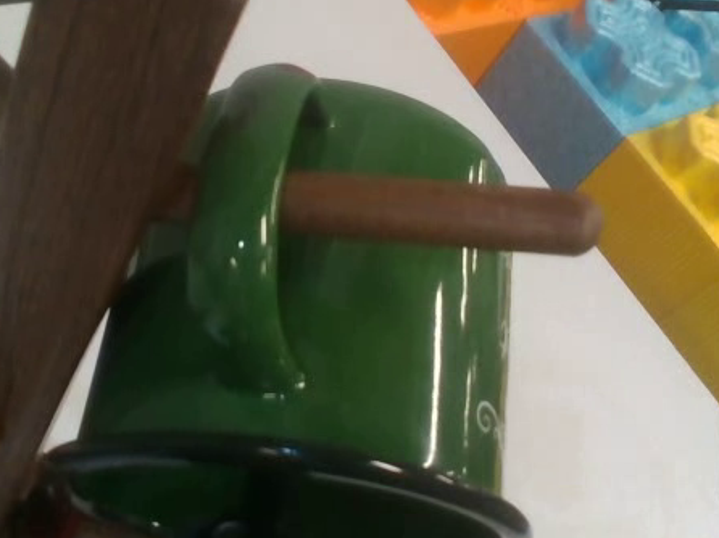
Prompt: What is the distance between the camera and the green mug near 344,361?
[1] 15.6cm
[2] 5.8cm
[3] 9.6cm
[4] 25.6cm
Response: [1] 15.6cm

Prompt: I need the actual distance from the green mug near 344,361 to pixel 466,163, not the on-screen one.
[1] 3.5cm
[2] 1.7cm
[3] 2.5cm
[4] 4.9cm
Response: [4] 4.9cm

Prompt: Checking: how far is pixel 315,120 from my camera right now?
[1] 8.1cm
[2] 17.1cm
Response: [2] 17.1cm

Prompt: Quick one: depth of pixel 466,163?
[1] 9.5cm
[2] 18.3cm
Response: [2] 18.3cm

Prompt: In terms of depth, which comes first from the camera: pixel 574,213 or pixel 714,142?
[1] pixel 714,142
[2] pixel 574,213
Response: [2] pixel 574,213

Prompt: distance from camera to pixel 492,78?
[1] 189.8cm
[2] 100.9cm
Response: [2] 100.9cm

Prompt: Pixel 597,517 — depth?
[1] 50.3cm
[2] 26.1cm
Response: [1] 50.3cm

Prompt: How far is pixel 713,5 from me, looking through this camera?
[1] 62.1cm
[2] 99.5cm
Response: [2] 99.5cm

